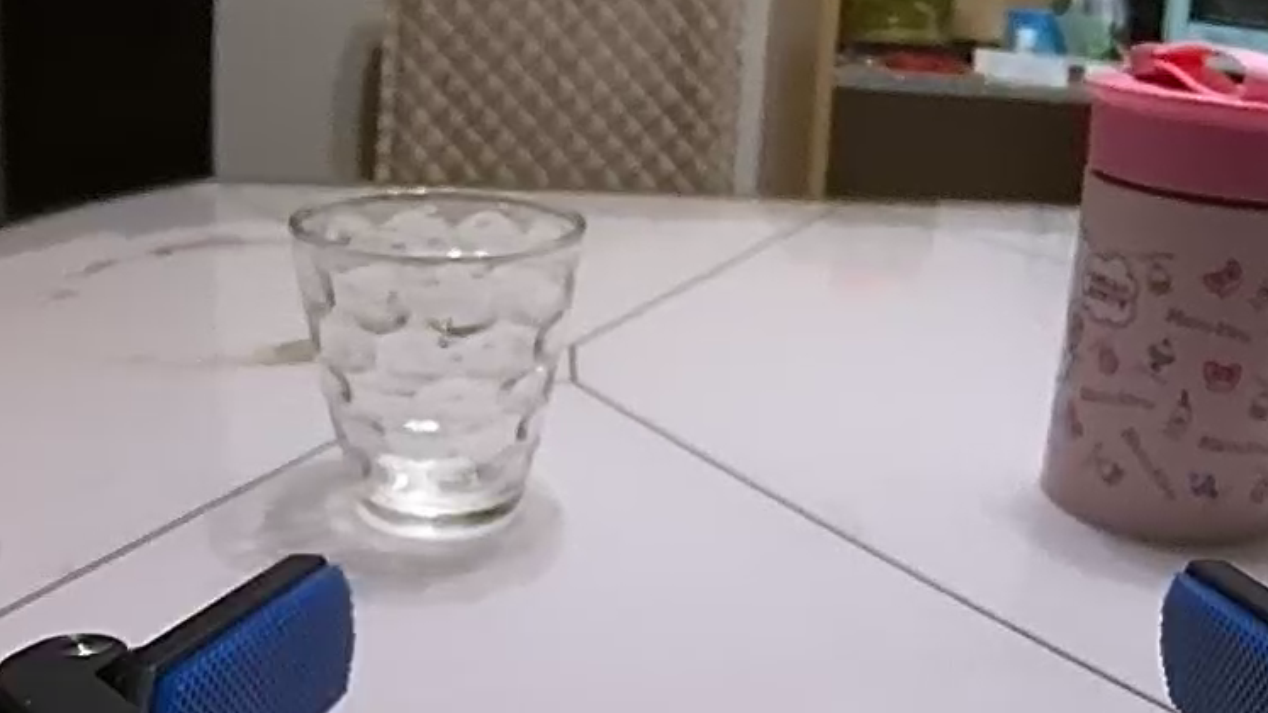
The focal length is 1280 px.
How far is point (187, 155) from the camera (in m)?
2.928
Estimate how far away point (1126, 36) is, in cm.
145.3
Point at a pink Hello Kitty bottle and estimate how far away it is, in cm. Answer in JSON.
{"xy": [1217, 170], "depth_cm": 35.0}
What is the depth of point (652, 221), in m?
0.785
